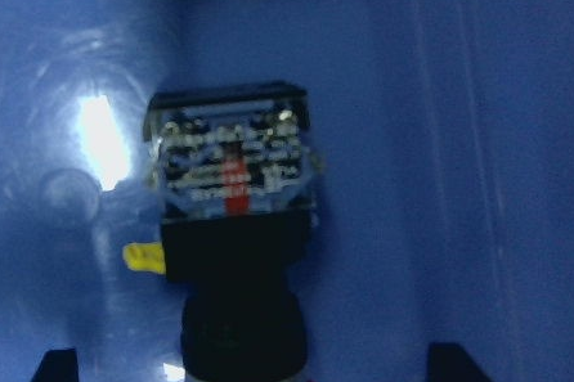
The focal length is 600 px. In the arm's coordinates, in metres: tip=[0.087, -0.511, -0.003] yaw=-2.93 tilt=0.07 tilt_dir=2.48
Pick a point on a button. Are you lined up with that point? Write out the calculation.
Button: pixel (237, 225)
Where the gripper would land: (248, 362)
Gap right in the picture ≈ -0.005 m
Gap up in the picture ≈ 0.047 m
Picture right, in the arm's axes = (cos(yaw), sin(yaw)) = (cos(-2.93), sin(-2.93)) = (-0.978, -0.210)
Picture up, in the arm's axes = (-sin(yaw), cos(yaw)) = (0.210, -0.978)
Move = gap right · picture right + gap up · picture up = -0.005 · (-0.978, -0.210) + 0.047 · (0.210, -0.978) = (0.015, -0.045) m
Target = tip + move = (0.087, -0.511) + (0.015, -0.045) = (0.102, -0.556) m
Length of the move = √(0.015² + (-0.045)²) = 0.047 m
Lined up (within 0.02 m)? 0.047 ≥ 0.02, so no
